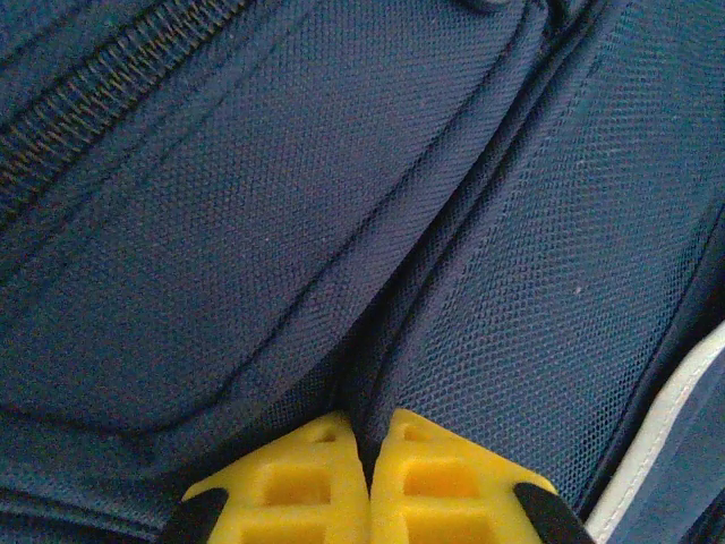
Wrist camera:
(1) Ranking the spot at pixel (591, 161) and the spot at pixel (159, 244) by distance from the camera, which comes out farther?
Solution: The spot at pixel (591, 161).
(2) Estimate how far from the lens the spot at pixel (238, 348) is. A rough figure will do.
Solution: Approx. 8 cm.
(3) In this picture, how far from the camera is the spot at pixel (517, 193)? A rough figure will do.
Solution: Approx. 10 cm.
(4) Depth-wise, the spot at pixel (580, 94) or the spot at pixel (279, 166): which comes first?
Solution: The spot at pixel (279, 166).
